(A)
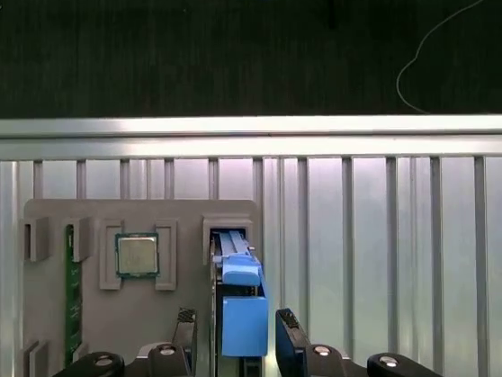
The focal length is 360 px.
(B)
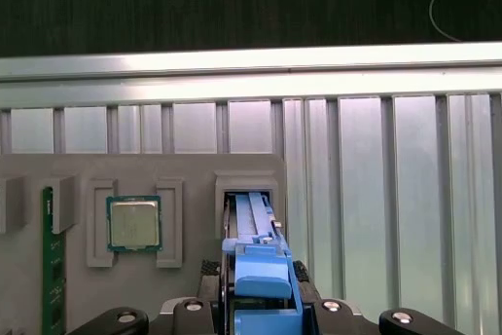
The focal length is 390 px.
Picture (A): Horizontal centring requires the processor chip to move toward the right.
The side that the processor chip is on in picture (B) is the left.
